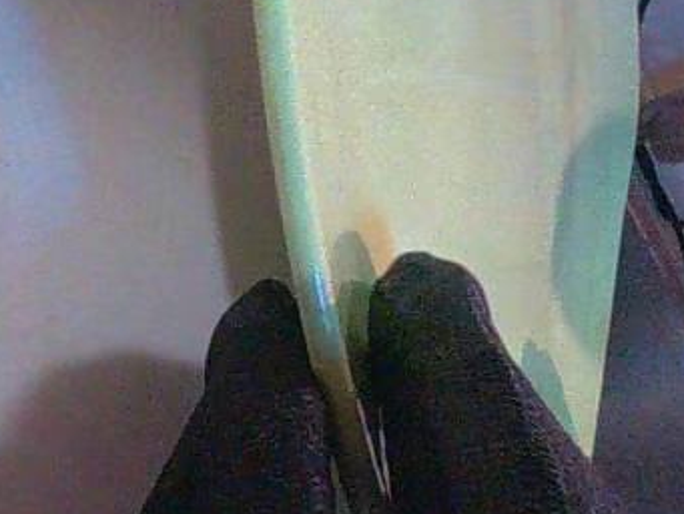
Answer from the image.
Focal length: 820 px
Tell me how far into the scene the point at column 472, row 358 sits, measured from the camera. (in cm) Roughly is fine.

7 centimeters

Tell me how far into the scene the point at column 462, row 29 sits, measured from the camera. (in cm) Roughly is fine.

16 centimeters

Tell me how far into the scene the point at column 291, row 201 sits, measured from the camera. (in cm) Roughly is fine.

8 centimeters

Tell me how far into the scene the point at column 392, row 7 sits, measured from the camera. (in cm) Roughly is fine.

13 centimeters

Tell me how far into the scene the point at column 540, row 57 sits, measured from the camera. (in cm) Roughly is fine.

20 centimeters

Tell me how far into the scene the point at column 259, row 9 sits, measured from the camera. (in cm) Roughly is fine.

7 centimeters

